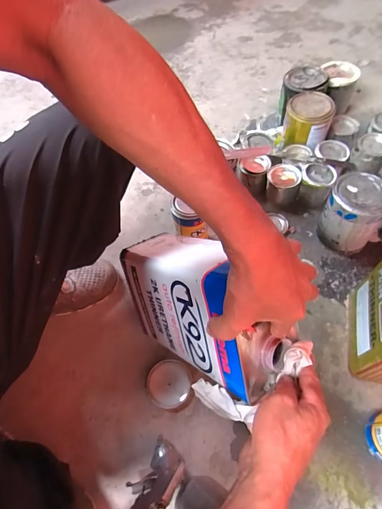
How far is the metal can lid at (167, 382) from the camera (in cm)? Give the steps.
Edges: (169, 359), (169, 411)
Actual span ~ 9.2 cm
Span in pixels = 411 - 359 = 52 px
Focal length ~ 310 px
Depth = focal length * actual span / span in pixels = 310 * 9.2 / 52 = 54.8 cm
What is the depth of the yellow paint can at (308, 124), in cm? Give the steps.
Edges: (312, 91), (312, 150)
Actual span ~ 14.6 cm
Span in pixels = 150 - 91 = 59 px
Depth = focal length * actual span / span in pixels = 310 * 14.6 / 59 = 76.7 cm
